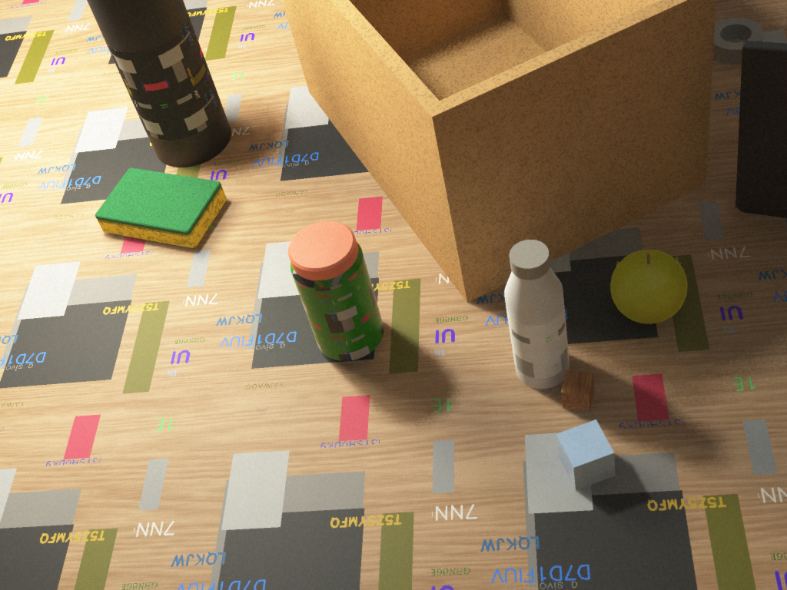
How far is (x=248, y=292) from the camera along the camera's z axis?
1.050 m

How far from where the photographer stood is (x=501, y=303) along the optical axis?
986 millimetres

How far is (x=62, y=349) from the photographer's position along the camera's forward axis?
1044mm

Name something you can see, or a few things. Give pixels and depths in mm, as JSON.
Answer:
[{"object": "cube", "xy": [577, 390], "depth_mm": 881}, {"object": "jar", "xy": [336, 290], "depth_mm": 896}]

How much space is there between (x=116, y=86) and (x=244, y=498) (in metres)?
0.629

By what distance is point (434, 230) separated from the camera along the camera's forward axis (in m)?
0.984

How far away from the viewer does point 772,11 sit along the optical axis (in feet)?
3.905

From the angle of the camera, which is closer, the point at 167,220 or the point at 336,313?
the point at 336,313

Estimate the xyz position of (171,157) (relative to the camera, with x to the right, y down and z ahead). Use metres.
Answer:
(-0.241, -0.149, 1.184)

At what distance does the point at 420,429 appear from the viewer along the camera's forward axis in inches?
35.85

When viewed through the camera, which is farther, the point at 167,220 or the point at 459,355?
the point at 167,220

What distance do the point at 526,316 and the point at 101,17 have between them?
0.524m

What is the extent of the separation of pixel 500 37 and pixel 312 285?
48.7cm

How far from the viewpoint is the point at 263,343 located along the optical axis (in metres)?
1.004

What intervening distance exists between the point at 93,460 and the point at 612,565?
45.2cm

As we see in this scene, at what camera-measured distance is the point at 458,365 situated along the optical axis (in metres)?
0.948

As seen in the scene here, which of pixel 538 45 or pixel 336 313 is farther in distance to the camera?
pixel 538 45

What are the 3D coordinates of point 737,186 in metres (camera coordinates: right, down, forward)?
(0.307, -0.097, 0.973)
